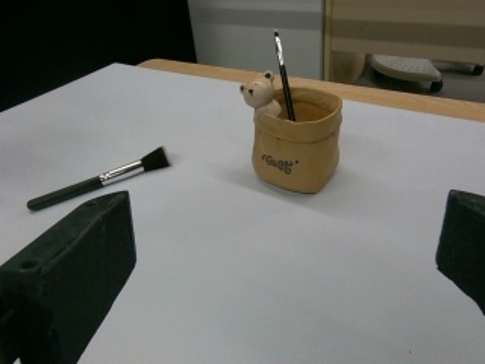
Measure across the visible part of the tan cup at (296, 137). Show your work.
Physical size ≈ 9.8 cm
Edges: (293, 189), (300, 88)
Apparent size = √((300 − 293)² + (189 − 88)²) = 101 px
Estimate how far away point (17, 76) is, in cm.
121.4
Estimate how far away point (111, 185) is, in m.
0.353
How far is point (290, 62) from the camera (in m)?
1.619
